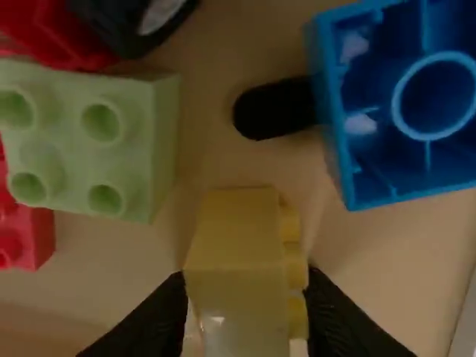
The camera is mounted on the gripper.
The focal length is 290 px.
Operator: Say someone nudges the green block near (90, 139) straight away from the middle of the picture. Would it slide left or right?
Robot: Left
Operator: Suppose the robot is aiming for the blue block near (392, 61) but is positioned above the green block near (90, 139) by mistake. To fix this, should it move left or right?
Robot: Right
